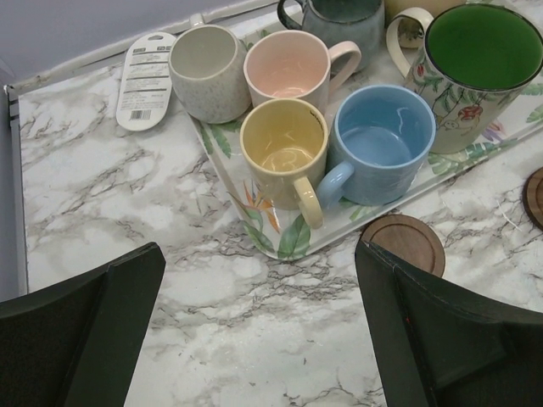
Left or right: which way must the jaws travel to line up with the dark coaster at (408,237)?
Right, as far as I can tell.
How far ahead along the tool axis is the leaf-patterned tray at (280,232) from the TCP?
Roughly 13.5 centimeters ahead of the tips.
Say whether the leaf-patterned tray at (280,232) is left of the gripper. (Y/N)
N
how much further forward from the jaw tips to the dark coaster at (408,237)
11.9 centimeters or so.
